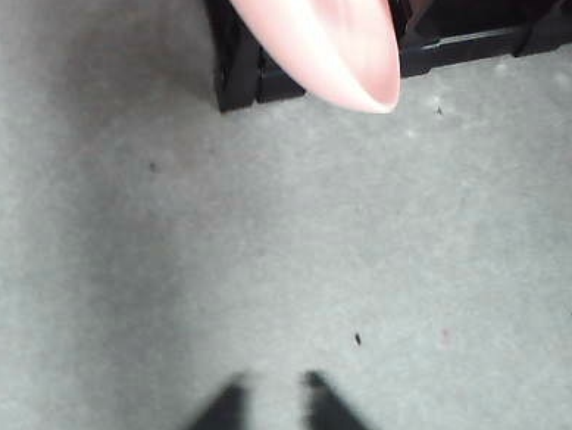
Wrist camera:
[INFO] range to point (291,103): 32.7 centimetres
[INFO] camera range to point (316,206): 31.9 centimetres
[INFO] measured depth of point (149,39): 31.9 centimetres
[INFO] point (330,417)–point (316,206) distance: 21.6 centimetres
